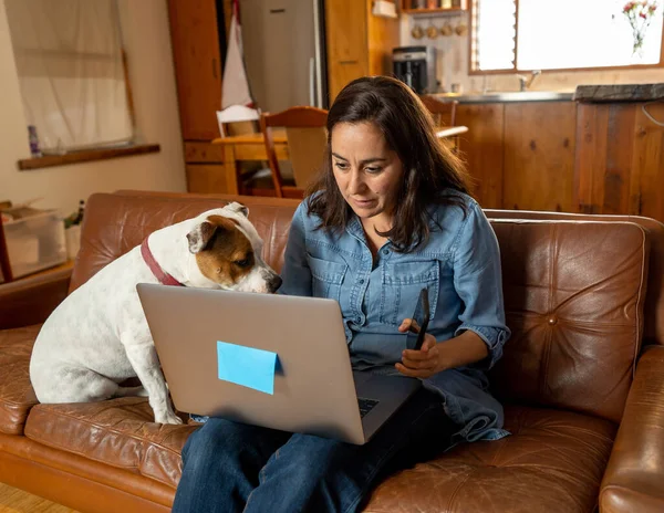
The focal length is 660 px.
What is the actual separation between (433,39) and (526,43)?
2.51ft

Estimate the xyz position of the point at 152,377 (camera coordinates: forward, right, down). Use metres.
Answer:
(1.68, -0.46, 0.31)

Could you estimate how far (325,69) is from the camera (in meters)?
5.32

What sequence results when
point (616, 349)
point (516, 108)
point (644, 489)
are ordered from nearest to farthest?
point (644, 489) < point (616, 349) < point (516, 108)

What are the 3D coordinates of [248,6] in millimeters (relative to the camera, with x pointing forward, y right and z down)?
(5555, -708, -2125)

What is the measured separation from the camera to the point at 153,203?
7.16 ft

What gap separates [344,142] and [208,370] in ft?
1.78

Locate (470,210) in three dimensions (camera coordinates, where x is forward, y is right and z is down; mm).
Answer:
(1442, 306, -101)

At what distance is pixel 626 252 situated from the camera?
1.51 metres

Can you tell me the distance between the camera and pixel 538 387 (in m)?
1.58

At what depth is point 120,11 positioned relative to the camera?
17.6 feet

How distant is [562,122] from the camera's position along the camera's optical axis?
4.47m

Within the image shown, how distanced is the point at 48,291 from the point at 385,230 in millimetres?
1395

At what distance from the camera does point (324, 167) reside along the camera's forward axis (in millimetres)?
1596

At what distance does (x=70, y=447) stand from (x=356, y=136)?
3.47 ft

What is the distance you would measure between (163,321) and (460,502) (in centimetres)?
64

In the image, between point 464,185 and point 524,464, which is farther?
point 464,185

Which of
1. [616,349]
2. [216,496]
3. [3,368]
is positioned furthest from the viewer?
[3,368]

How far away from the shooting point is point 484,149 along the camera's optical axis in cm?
474

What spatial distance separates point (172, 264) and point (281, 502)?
2.46 ft

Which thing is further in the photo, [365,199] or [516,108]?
[516,108]

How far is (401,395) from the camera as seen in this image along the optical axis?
132 cm

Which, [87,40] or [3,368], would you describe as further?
[87,40]
